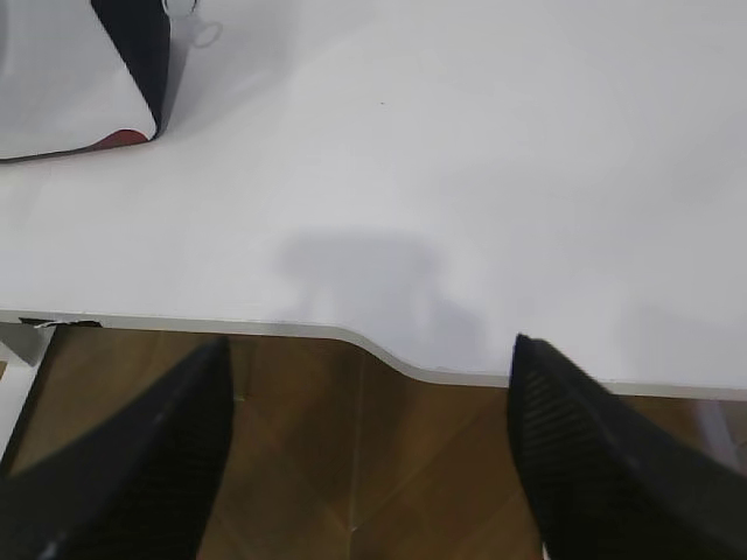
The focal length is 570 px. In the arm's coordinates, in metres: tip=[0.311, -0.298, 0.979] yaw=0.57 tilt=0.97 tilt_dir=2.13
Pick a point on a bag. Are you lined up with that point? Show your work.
Bag: pixel (84, 63)
Spot straight below the gripper: (359, 510)
Error right in the image ~ -0.174 m
Error up in the image ~ 0.259 m
Image right, in the arm's axes = (cos(yaw), sin(yaw)) = (cos(0.57), sin(0.57)) = (0.842, 0.540)
Image up, in the arm's axes = (-sin(yaw), cos(yaw)) = (-0.540, 0.842)
Move = error right * image right + error up * image up = -0.174 * (0.842, 0.540) + 0.259 * (-0.540, 0.842) = (-0.286, 0.124) m
Target = tip + move = (0.311, -0.298) + (-0.286, 0.124) = (0.025, -0.174) m
Distance to move = sqrt((-0.286)**2 + 0.124**2) = 0.312 m
Lined up (within 0.02 m)? 0.312 >= 0.02, so no
